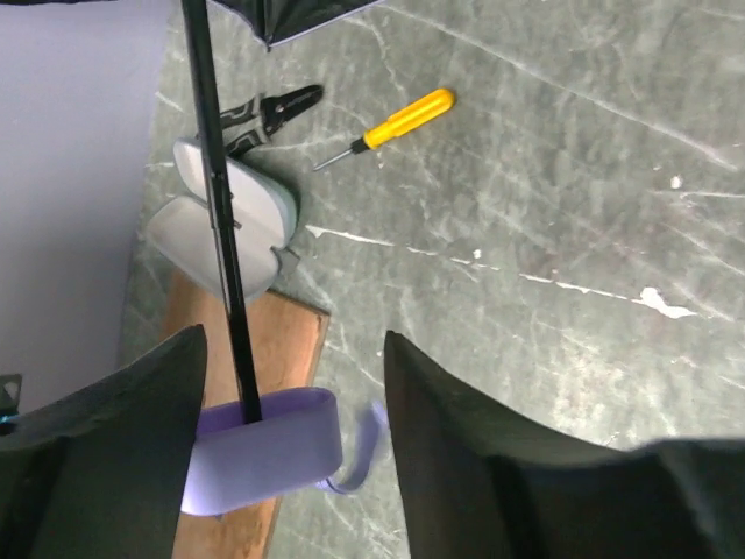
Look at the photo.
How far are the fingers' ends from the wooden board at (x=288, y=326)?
The wooden board at (x=288, y=326) lies roughly 36.4 cm from the fingertips.
